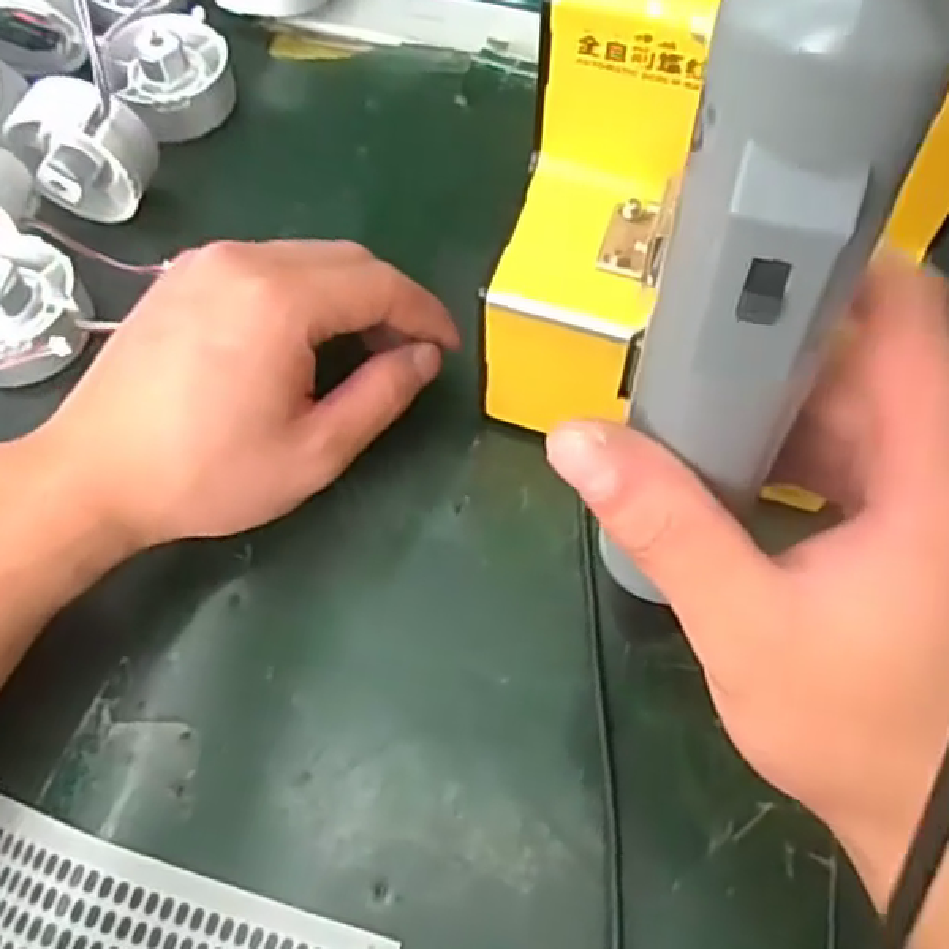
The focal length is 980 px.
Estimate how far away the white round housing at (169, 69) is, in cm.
43.2
